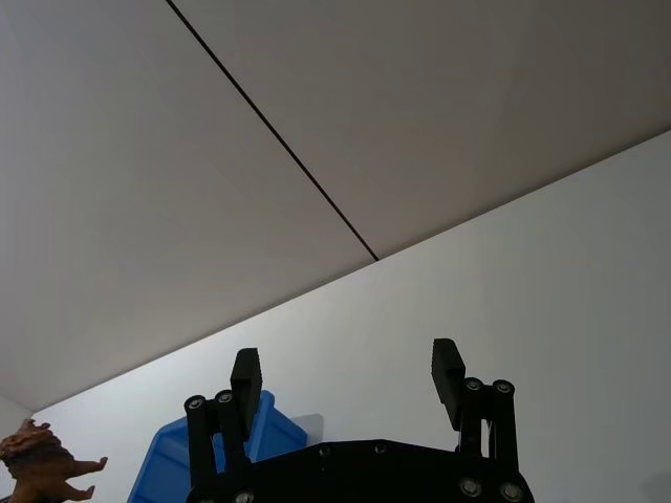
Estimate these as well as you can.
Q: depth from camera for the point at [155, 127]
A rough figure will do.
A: I'd say 49 centimetres.
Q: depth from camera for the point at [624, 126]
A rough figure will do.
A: I'd say 44 centimetres.
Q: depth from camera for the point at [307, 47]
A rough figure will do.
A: I'd say 42 centimetres.
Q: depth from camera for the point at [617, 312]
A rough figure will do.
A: I'd say 33 centimetres.
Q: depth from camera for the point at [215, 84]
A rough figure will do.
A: I'd say 45 centimetres.
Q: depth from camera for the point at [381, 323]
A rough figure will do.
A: I'd say 49 centimetres.
